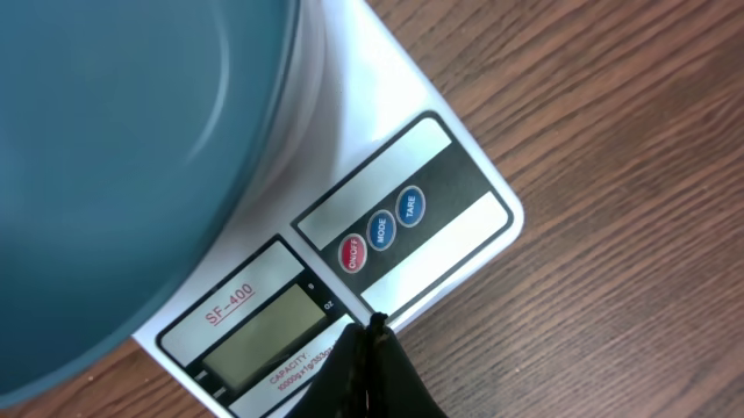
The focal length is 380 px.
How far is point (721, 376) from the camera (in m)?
0.165
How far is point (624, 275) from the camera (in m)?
0.162
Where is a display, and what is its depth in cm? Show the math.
Pixel: (251, 352)
Opposite edges: (221, 378), (312, 302)
Size in the image = sqrt((312 - 221)^2 + (378 - 302)^2) = 119 px
Actual size: about 5.0 cm
Depth = focal length * actual size / size in the image = 380 * 5.0 / 119 = 16.0 cm
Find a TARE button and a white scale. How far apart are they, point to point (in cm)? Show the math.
TARE button: pixel (412, 201), depth: about 14.3 cm
White scale: pixel (384, 214), depth: about 14.3 cm
Difference across the image: about 1.2 cm
Depth difference = 14.3 - 14.3 = 0.0 cm
Straight-line distance = sqrt(difference across the image^2 + depth difference^2) = sqrt(1.2^2 + 0.0^2) = 1.2 cm
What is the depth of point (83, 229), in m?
0.124
